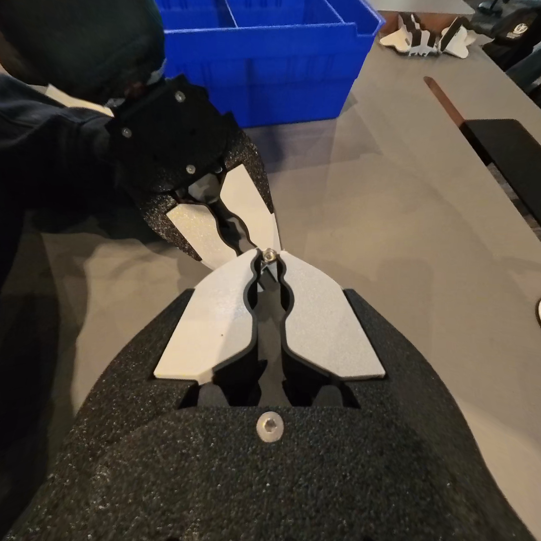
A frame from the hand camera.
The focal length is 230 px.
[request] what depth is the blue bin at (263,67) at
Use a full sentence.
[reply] The depth of the blue bin at (263,67) is 241mm.
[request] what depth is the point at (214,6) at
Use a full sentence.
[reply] The depth of the point at (214,6) is 320mm.
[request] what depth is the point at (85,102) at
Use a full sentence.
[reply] The depth of the point at (85,102) is 293mm.
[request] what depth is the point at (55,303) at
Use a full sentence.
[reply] The depth of the point at (55,303) is 196mm.
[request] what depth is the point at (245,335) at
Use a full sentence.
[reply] The depth of the point at (245,335) is 74mm.
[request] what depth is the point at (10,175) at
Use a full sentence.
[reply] The depth of the point at (10,175) is 193mm.
